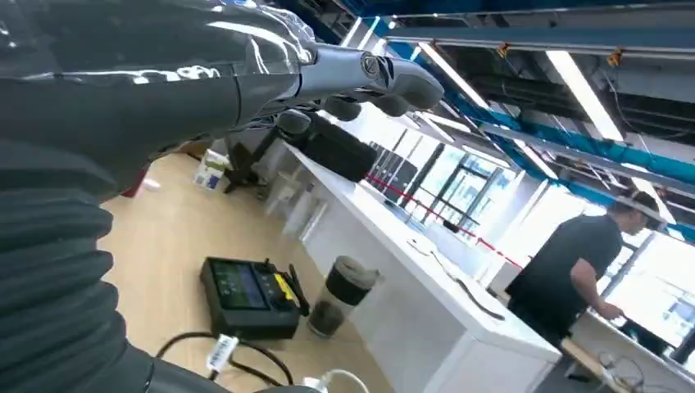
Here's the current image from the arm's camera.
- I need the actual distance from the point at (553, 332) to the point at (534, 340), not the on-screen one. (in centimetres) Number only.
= 161.7
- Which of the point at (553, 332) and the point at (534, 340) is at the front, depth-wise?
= point at (534, 340)
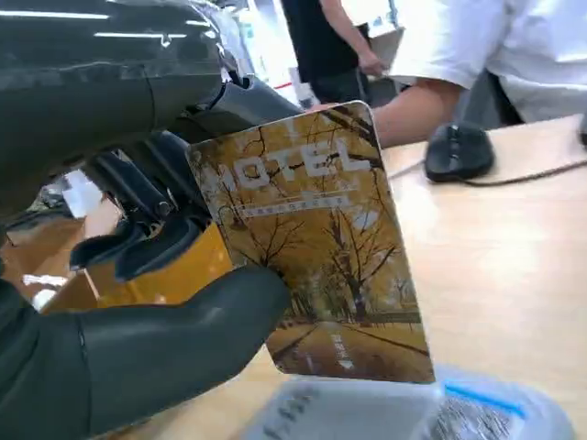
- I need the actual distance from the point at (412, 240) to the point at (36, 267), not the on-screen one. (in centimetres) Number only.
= 28.7
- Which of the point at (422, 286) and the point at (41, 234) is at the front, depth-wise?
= point at (422, 286)
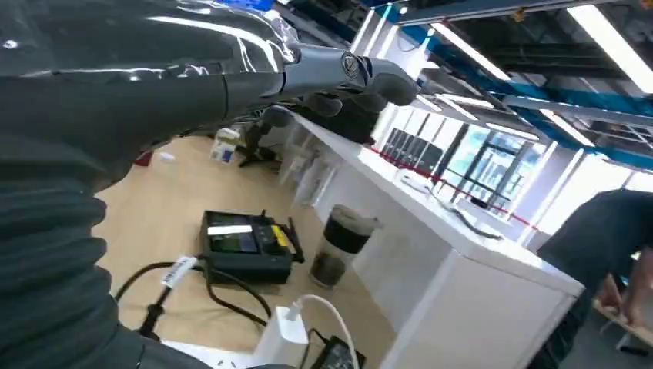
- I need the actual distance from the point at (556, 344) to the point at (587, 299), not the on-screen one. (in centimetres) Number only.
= 26.6
